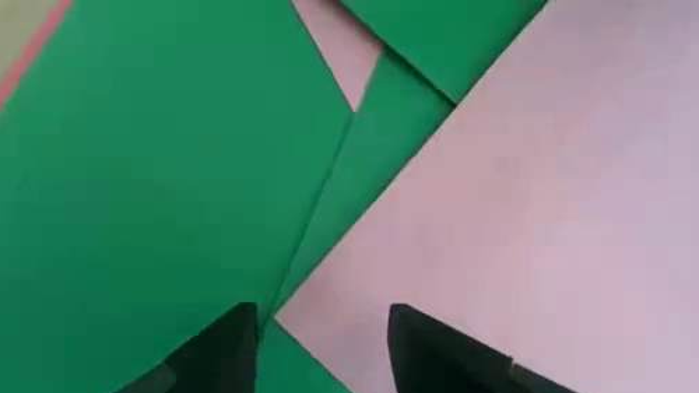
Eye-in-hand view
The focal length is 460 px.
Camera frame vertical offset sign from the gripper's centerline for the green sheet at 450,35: up
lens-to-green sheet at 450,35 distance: 13 cm
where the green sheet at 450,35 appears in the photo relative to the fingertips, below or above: above
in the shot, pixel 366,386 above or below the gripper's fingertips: below
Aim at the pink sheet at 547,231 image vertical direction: up
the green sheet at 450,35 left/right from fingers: 4 cm to the right
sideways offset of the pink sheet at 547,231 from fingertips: 7 cm to the right
